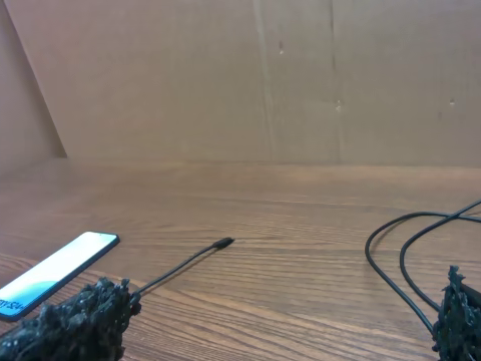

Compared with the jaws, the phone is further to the left in the image.
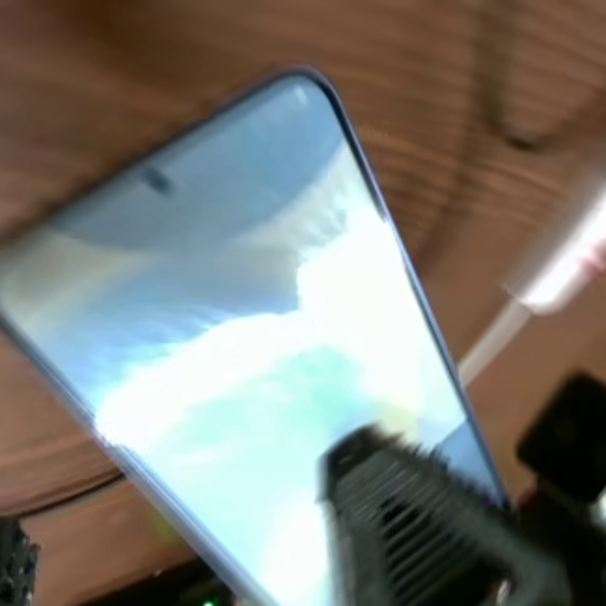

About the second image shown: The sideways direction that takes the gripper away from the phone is right.
